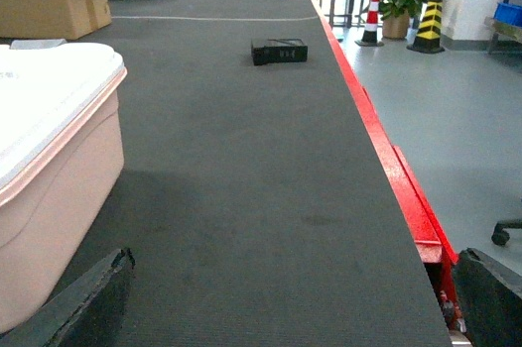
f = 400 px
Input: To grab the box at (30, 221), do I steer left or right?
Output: Looks like left.
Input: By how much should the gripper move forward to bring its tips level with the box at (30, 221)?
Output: About 159 millimeters along the axis.
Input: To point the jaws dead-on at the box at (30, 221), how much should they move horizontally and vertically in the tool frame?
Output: Shift 181 millimeters to the left and 111 millimeters down.
